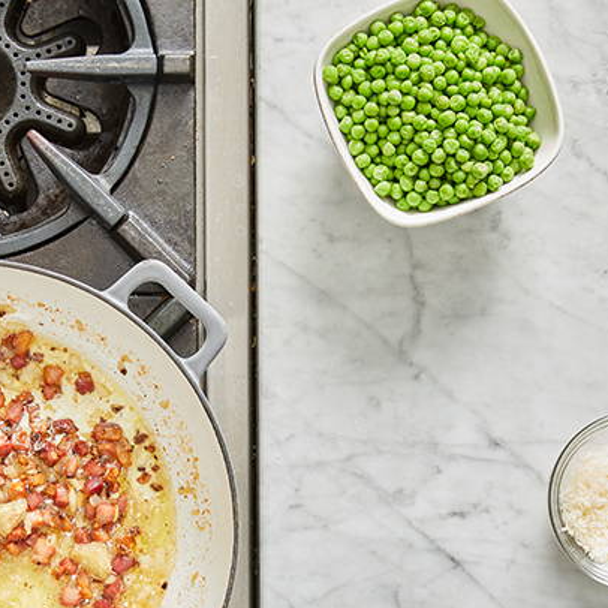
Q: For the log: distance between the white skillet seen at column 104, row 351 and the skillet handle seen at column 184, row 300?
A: It's about 81 mm.
